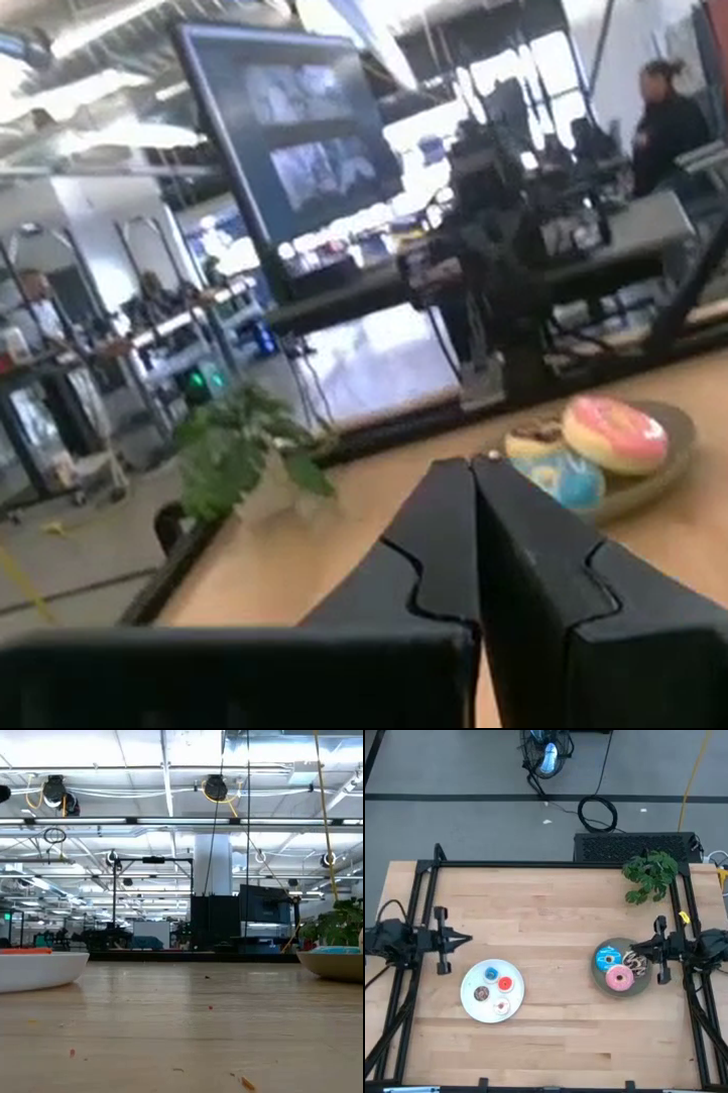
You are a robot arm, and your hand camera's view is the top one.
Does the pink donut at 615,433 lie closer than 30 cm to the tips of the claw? No
